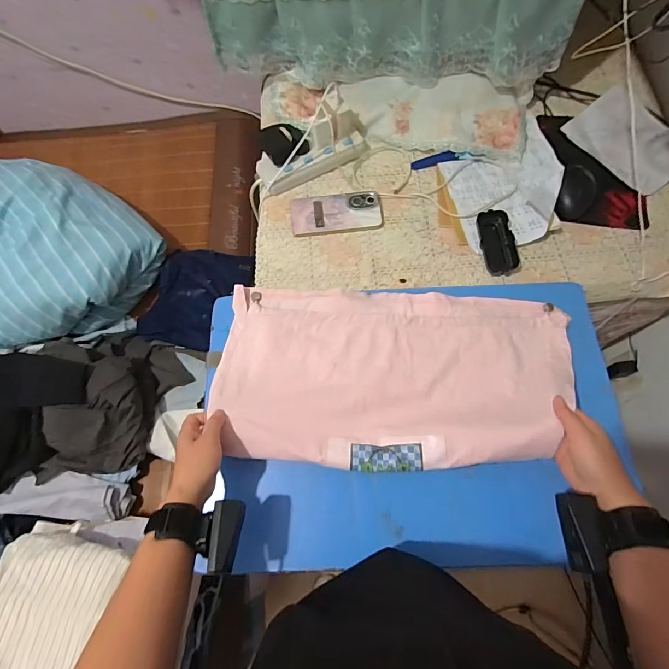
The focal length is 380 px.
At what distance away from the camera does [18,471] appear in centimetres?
83.0

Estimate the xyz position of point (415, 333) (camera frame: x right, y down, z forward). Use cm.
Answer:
(12.5, -0.2, 59.4)

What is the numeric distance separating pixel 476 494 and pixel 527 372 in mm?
191

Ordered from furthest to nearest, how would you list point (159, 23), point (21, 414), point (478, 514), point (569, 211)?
point (159, 23), point (21, 414), point (569, 211), point (478, 514)

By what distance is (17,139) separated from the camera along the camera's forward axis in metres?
1.332

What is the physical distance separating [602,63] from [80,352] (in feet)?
4.326

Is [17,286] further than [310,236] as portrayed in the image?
Yes

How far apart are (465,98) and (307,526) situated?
81.3cm

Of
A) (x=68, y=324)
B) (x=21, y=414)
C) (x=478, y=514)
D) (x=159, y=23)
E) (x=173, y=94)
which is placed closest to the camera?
(x=478, y=514)

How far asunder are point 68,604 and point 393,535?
0.445 meters

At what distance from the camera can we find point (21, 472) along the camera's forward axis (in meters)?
0.834

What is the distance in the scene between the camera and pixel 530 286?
25.66 inches

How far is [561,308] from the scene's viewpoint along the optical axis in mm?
617

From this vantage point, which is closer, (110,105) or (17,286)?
(17,286)

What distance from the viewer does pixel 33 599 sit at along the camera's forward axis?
518mm

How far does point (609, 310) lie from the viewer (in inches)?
28.83

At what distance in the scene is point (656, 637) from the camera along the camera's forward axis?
32.9 centimetres

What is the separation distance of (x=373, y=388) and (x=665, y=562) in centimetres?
34.4

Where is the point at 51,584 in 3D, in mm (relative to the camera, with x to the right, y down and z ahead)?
(-389, 344, 526)

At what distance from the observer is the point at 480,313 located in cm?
59.9

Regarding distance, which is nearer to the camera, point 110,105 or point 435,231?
point 435,231

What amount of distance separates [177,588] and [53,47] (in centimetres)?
146.0

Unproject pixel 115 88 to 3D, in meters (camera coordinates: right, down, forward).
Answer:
(-0.730, -0.819, 1.274)
